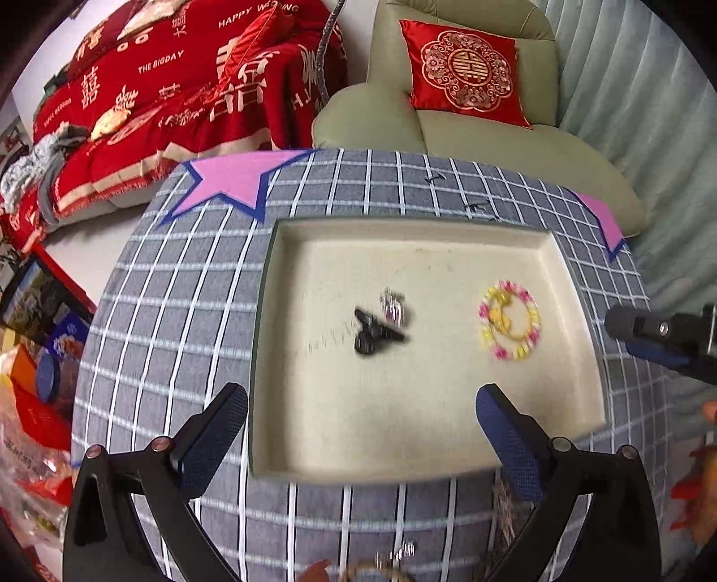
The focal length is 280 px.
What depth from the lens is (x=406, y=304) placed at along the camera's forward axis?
23.0 centimetres

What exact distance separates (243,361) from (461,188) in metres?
0.311

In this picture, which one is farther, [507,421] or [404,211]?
[404,211]

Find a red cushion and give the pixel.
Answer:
(466, 72)

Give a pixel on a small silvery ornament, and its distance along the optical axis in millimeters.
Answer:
(393,305), 223 millimeters

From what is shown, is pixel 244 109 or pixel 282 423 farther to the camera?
pixel 244 109

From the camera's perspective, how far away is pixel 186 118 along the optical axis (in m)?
0.590

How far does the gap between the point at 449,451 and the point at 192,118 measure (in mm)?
998

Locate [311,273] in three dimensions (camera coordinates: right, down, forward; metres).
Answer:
(-0.045, -0.029, 0.241)

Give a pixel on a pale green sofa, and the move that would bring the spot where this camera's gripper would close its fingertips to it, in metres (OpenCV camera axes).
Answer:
[471, 134], offset (0.289, -0.490, 0.455)

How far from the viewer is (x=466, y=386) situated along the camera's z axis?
200 mm

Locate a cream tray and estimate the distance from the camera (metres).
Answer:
[403,226], 0.245 metres

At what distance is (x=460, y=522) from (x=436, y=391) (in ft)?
0.365

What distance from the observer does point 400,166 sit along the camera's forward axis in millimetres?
325

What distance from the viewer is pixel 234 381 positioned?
0.198 metres

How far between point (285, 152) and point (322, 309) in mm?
259

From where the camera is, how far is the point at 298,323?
21.9 cm

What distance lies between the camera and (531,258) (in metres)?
0.266

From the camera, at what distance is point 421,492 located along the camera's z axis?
0.543 feet

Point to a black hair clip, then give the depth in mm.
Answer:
(374, 336), 203 mm

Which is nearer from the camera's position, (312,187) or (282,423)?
(282,423)

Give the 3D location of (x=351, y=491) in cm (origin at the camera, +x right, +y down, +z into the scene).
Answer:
(-0.7, 13.2, 16.6)

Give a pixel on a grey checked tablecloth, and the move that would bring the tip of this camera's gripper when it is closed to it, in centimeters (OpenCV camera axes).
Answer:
(179,313), offset (-17.3, -2.8, 9.1)
